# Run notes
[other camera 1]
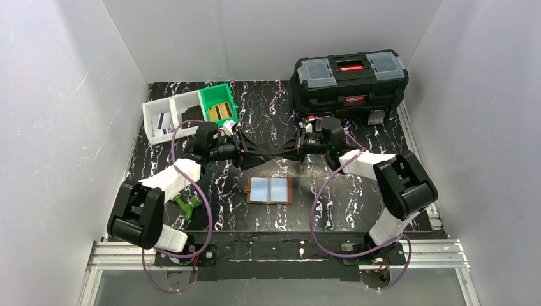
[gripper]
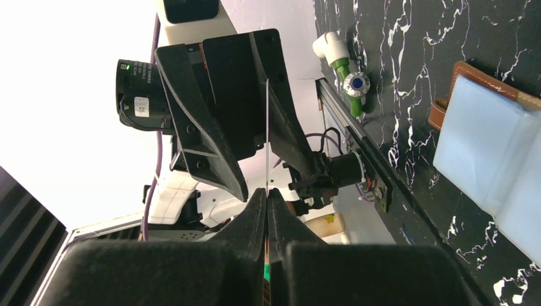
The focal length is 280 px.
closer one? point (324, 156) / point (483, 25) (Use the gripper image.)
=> point (483, 25)
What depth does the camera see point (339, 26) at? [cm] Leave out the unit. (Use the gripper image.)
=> 47.8
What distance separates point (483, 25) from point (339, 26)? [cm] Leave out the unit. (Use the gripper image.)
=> 32.1
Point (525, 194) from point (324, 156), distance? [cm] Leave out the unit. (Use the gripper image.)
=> 36.8
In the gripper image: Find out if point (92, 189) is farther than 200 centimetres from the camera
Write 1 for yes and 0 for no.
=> 0
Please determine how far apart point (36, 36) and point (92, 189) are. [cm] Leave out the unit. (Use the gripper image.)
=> 46.7
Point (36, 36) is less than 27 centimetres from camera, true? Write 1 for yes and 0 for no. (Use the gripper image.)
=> 0
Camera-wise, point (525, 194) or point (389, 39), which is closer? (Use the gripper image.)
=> point (525, 194)
